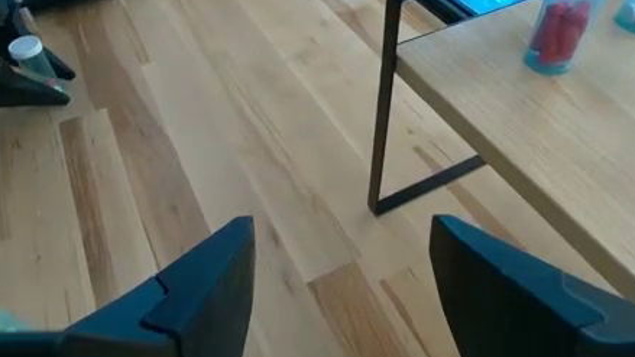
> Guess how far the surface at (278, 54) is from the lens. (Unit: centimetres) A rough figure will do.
about 48 cm
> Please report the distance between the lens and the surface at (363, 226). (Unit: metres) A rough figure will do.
about 0.35 m
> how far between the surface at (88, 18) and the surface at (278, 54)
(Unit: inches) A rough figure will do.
about 9 in
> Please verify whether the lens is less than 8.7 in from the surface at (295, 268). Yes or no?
no
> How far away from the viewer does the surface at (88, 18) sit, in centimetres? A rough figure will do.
about 53 cm
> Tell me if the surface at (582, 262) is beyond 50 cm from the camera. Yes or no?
no
